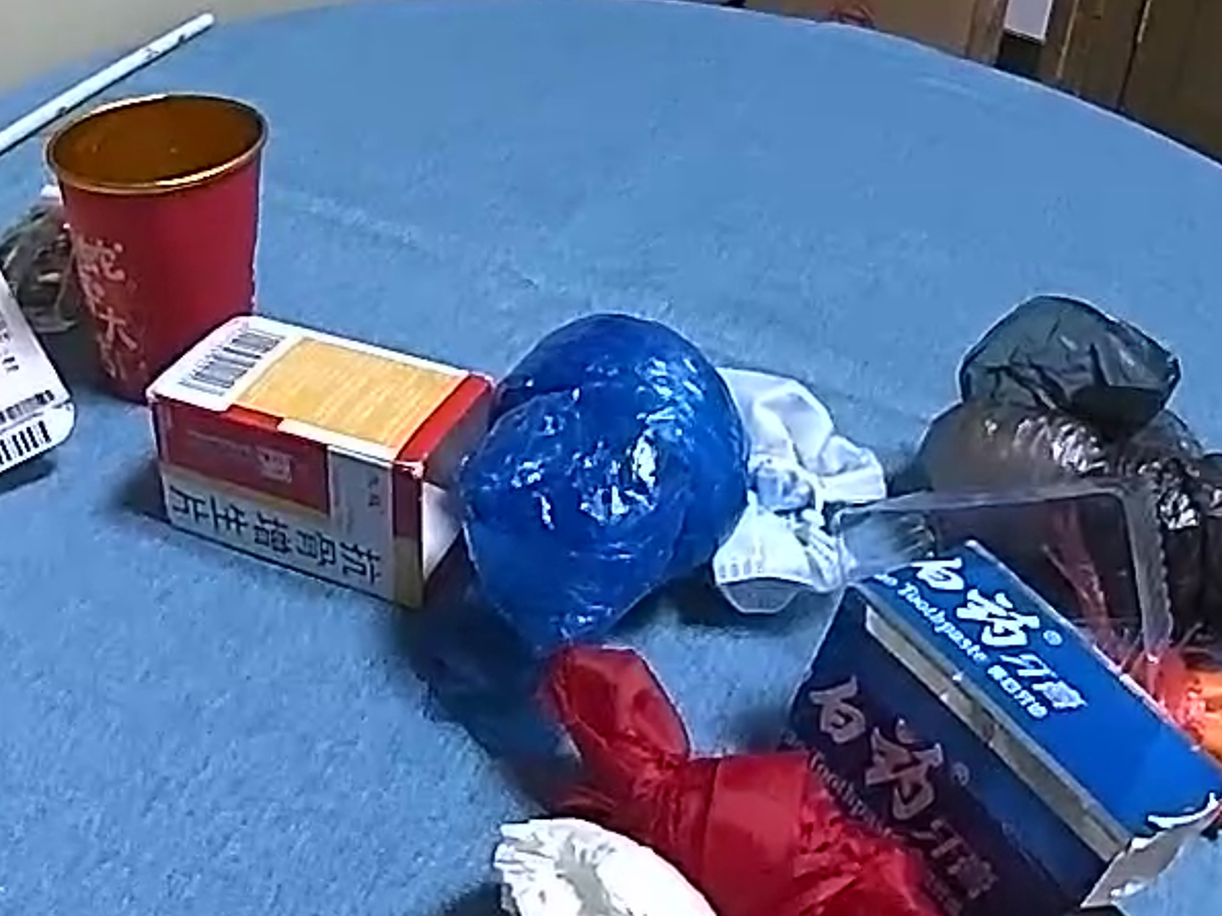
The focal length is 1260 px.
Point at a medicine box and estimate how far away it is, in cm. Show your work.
Pixel: (313, 452)
Edge pixels: (272, 561), (332, 335)
Size in pixels = sqrt((332 - 272)^2 + (561 - 335)^2) = 234 px
Physical size ≈ 6.5 cm
Distance = focal length * physical size / size in pixels = 1260 * 6.5 / 234 = 35.0 cm
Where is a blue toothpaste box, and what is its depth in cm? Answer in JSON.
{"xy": [1001, 730], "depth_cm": 24.2}
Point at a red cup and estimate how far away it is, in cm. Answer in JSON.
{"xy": [159, 237], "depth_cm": 35.7}
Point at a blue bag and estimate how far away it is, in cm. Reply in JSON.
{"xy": [611, 473], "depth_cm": 29.1}
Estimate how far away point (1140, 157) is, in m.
0.637
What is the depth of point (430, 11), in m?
0.717
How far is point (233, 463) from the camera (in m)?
0.334
